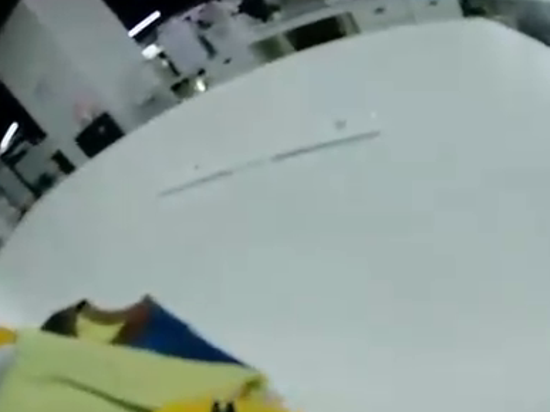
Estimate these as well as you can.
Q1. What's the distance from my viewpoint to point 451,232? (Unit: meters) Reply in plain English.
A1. 0.17 m or so.

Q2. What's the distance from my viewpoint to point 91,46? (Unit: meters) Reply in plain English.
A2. 2.12 m or so.

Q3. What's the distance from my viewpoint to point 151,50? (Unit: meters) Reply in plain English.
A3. 4.33 m or so.

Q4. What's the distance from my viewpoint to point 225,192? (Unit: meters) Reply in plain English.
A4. 0.33 m or so.

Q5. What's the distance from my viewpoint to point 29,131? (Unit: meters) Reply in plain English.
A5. 2.36 m or so.

